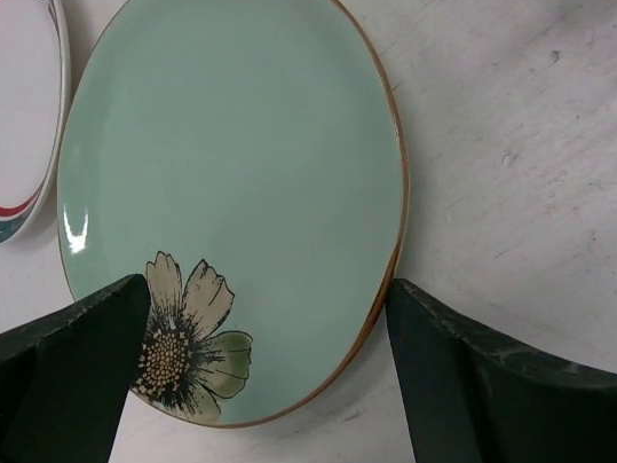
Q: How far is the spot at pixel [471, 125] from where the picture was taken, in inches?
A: 6.0 inches
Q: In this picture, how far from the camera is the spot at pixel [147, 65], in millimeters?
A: 212 millimeters
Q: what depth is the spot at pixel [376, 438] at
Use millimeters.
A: 171 millimeters
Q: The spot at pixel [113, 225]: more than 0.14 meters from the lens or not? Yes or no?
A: yes
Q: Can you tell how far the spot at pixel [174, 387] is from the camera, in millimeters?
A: 204 millimeters
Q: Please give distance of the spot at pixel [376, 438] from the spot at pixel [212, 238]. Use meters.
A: 0.107 meters
